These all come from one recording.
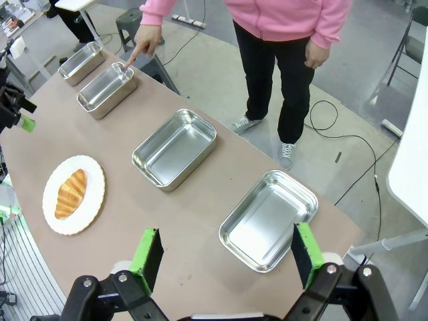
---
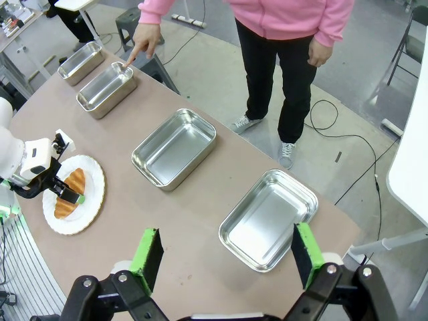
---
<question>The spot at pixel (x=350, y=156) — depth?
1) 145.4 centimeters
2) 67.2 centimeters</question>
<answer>1</answer>
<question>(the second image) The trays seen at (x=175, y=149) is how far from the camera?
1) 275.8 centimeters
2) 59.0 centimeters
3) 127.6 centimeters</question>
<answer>2</answer>
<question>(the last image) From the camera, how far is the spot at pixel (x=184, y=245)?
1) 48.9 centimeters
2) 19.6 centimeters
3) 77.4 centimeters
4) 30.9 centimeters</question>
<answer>1</answer>
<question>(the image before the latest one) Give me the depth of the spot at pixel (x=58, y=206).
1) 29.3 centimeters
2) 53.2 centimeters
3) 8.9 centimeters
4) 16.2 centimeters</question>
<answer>2</answer>
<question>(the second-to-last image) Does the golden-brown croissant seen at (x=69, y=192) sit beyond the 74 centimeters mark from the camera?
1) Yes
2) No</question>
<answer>2</answer>
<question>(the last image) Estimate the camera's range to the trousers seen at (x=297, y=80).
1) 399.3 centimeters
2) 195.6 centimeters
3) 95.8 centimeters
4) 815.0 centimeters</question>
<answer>3</answer>
